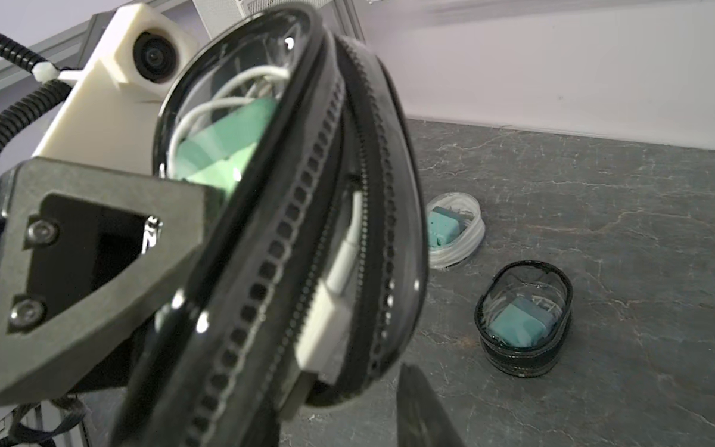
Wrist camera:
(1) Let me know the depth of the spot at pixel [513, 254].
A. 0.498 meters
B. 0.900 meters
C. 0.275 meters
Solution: A.
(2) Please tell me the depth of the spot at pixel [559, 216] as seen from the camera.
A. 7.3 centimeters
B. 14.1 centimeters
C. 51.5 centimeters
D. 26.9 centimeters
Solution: C.
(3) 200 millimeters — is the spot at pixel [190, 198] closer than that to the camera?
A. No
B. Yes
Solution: B.
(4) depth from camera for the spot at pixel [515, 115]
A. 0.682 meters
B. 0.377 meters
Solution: A.
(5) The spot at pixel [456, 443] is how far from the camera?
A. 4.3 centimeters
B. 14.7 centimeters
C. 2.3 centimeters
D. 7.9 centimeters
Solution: D.
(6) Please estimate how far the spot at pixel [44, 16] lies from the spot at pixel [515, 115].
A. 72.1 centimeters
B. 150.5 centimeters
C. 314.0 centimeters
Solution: A.
